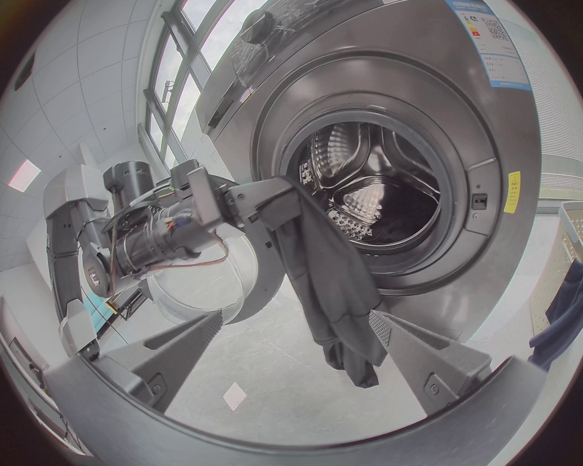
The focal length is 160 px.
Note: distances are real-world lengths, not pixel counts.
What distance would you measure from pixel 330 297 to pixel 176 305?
17.25 inches

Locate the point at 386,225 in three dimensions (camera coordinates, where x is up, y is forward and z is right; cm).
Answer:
(1.9, 41.5, 27.6)

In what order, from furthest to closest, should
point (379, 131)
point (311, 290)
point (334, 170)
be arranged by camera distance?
point (334, 170)
point (379, 131)
point (311, 290)

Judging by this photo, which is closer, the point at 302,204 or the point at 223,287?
the point at 302,204

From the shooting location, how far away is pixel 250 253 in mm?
380

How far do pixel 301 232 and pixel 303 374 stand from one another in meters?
0.549

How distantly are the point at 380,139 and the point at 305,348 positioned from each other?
0.738 m

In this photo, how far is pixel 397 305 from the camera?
32.4 centimetres

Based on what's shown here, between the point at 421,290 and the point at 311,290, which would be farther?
the point at 421,290

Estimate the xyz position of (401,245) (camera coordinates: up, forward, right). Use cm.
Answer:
(-3.0, 29.8, 23.8)

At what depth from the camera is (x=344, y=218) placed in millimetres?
587

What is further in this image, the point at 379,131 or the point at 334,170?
the point at 334,170

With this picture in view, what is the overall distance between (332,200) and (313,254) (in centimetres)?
48.9

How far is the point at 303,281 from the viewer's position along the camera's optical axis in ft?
0.635

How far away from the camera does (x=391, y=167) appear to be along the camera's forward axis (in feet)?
1.303

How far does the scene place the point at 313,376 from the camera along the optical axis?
40.6 centimetres

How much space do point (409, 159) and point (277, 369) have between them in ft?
2.712

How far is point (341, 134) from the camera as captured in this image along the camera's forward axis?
444 millimetres

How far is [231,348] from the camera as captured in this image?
630mm

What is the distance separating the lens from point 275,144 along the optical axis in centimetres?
26.7

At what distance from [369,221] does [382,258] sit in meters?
0.267

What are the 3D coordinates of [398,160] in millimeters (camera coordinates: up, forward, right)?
(205, 374, 304)

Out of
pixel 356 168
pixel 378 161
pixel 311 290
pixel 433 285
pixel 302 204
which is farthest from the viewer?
pixel 356 168
